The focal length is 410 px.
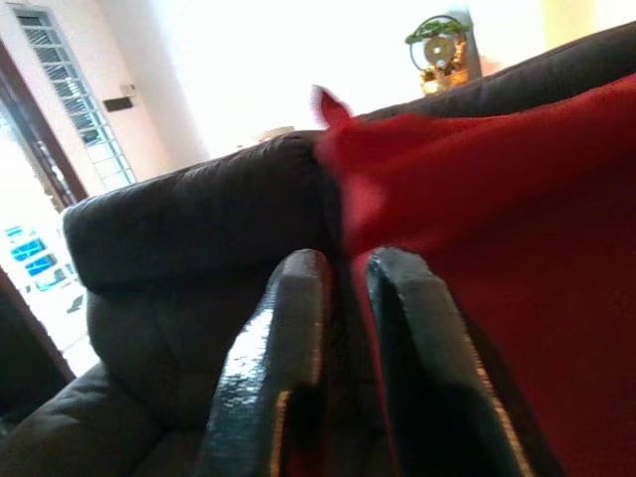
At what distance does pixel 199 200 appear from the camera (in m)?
0.775

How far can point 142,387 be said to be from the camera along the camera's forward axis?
0.883 m

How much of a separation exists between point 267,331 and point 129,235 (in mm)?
868

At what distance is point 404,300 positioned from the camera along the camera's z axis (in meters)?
0.067

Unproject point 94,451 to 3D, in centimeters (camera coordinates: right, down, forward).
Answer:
(-45.6, 43.2, 80.4)

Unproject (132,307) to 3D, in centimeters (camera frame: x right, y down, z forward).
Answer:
(-41.6, 15.6, 88.2)

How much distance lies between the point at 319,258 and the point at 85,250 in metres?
0.960

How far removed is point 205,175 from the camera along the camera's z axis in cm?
78.4

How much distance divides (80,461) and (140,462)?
109 millimetres

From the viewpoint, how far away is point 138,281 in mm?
864

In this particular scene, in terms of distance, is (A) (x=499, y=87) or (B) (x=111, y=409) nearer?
(A) (x=499, y=87)

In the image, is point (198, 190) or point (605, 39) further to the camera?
point (198, 190)

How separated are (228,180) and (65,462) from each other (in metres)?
0.635

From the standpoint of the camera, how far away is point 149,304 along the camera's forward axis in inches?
33.92

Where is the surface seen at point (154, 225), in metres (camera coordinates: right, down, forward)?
(-0.339, -0.022, 0.814)

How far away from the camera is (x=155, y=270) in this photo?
0.836 m

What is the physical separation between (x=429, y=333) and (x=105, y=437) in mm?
975

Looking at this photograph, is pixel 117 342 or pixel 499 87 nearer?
pixel 499 87

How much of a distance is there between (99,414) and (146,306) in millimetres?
244

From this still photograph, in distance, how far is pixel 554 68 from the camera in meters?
0.521

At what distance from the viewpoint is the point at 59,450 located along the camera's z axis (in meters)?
0.793
